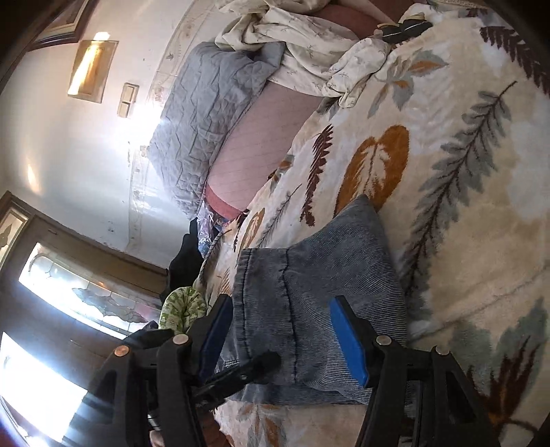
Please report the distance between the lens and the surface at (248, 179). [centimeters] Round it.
60
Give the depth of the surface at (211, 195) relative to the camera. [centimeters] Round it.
69
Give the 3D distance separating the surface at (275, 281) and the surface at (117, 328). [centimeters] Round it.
132
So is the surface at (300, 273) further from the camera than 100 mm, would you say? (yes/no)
Yes
